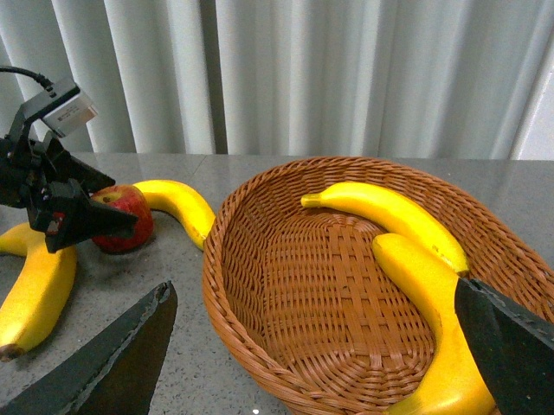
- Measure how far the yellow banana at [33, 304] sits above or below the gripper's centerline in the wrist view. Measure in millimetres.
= 128 down
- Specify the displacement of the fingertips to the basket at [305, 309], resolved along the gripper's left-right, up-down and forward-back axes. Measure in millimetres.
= 15 right, 146 down, 134 forward
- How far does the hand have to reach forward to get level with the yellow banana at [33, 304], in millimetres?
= 119
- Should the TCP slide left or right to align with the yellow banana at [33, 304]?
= left
